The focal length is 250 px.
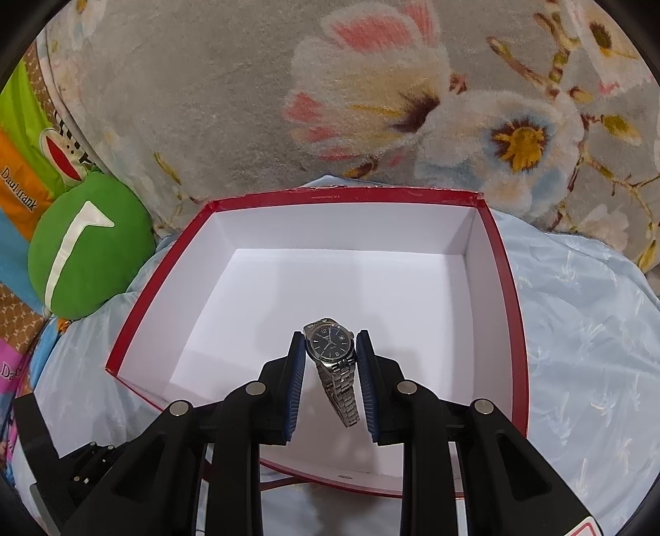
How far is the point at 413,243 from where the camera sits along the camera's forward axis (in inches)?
10.98

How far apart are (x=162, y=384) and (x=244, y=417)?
0.814ft

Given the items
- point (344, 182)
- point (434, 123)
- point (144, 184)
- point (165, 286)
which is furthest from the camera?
point (144, 184)

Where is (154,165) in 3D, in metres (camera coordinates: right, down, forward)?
(-0.282, -0.180, 0.309)

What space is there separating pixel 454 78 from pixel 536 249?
212 mm

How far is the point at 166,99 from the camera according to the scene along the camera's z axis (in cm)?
21.6

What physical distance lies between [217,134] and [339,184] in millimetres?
172

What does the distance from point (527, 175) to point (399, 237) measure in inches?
7.05

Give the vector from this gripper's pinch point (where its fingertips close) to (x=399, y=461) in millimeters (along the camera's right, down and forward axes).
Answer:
(54, 111, 31)

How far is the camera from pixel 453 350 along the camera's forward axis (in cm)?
21.1

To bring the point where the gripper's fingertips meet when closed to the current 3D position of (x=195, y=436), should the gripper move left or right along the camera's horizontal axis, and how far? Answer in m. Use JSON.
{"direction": "left", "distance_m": 0.044}

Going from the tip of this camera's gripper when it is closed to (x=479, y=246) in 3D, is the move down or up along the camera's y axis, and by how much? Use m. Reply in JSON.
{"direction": "up", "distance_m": 0.066}

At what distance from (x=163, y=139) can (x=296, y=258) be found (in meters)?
0.265

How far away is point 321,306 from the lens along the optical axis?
270 millimetres

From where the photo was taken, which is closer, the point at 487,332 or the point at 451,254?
the point at 487,332

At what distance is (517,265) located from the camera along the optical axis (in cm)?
23.7

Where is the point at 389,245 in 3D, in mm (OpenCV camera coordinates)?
(67, -37, 291)

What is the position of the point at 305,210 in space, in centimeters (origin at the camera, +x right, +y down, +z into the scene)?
(-2.8, -7.5, 27.8)

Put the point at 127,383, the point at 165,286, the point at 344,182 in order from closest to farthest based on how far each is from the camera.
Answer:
the point at 127,383 < the point at 165,286 < the point at 344,182

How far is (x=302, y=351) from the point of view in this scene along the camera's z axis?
111 millimetres

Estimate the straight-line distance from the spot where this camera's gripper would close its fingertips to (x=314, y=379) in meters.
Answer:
0.109

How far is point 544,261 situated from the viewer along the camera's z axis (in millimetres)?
224

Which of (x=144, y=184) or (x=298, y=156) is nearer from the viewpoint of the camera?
(x=298, y=156)

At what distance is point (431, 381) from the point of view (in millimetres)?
198

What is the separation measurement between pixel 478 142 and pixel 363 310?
0.220 m

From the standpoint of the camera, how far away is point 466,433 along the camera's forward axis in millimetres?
63
